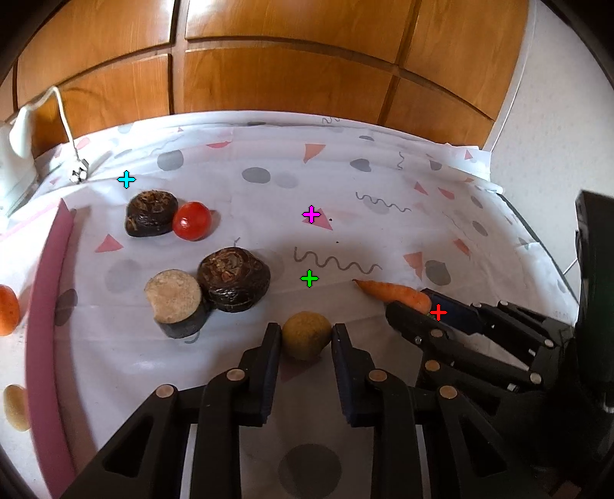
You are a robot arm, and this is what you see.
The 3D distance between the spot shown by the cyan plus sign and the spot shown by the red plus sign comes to 306 mm.
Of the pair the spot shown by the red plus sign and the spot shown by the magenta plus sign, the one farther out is the spot shown by the magenta plus sign.
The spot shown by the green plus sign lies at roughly 159 mm from the camera.
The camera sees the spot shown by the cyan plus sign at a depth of 180 mm.
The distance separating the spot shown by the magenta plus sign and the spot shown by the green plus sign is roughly 69 mm.
